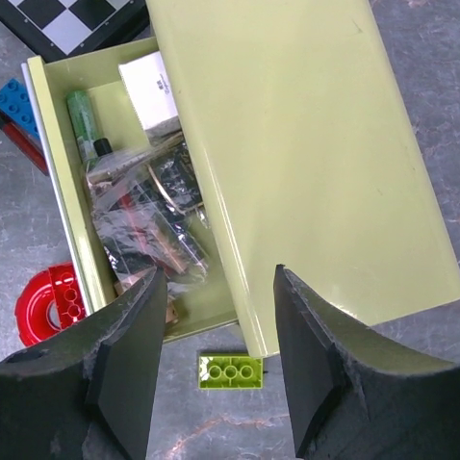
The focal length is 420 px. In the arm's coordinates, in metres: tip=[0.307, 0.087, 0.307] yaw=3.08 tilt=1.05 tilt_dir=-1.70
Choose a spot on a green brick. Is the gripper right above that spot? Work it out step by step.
Green brick: pixel (227, 370)
Where the gripper would land: (193, 287)
Gap right in the image ≈ 0.039 m
Gap up in the image ≈ -0.084 m
Image right, in the arm's axes = (cos(yaw), sin(yaw)) = (cos(3.08), sin(3.08)) = (-0.998, 0.062)
Image up, in the arm's axes = (-sin(yaw), cos(yaw)) = (-0.062, -0.998)
Move = gap right * image right + gap up * image up = 0.039 * (-0.998, 0.062) + (-0.084) * (-0.062, -0.998) = (-0.034, 0.086) m
Goal = tip + move = (0.307, 0.087) + (-0.034, 0.086) = (0.273, 0.173) m
Distance to move = sqrt((-0.034)^2 + 0.086^2) = 0.092 m
Lined up (within 0.02 m)? 0.092 >= 0.02, so no
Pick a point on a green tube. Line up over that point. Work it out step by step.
Green tube: pixel (86, 132)
Where the gripper would land: (193, 287)
Gap right in the image ≈ -0.093 m
Gap up in the image ≈ 0.132 m
Image right, in the arm's axes = (cos(yaw), sin(yaw)) = (cos(3.08), sin(3.08)) = (-0.998, 0.062)
Image up, in the arm's axes = (-sin(yaw), cos(yaw)) = (-0.062, -0.998)
Move = gap right * image right + gap up * image up = -0.093 * (-0.998, 0.062) + 0.132 * (-0.062, -0.998) = (0.085, -0.138) m
Goal = tip + move = (0.307, 0.087) + (0.085, -0.138) = (0.392, -0.051) m
Distance to move = sqrt(0.085^2 + (-0.138)^2) = 0.162 m
Already lined up (within 0.02 m)? 0.162 >= 0.02, so no
